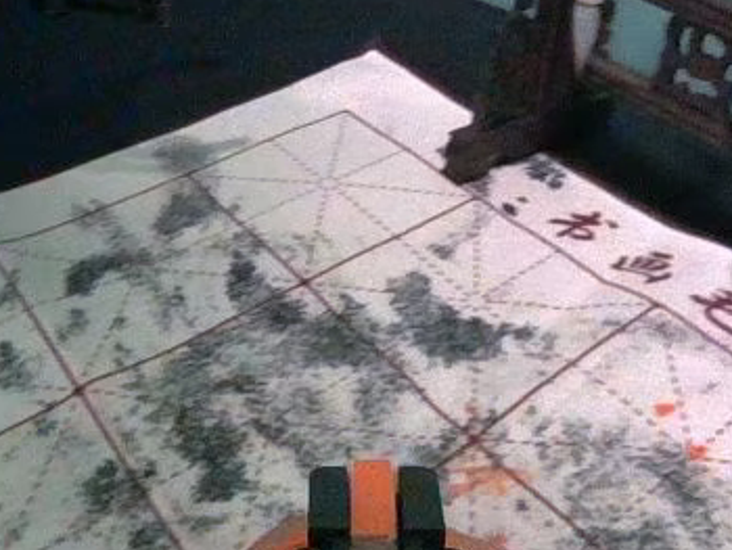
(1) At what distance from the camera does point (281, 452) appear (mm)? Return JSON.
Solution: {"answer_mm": 280}
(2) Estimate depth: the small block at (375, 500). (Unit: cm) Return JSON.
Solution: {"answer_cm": 15.5}
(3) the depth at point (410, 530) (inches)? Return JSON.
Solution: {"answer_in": 5.8}
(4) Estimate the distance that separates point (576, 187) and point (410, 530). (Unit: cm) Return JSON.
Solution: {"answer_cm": 27.2}
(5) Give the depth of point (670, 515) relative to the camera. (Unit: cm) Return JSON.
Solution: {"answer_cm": 26.0}
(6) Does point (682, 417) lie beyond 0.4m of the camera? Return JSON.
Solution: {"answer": false}
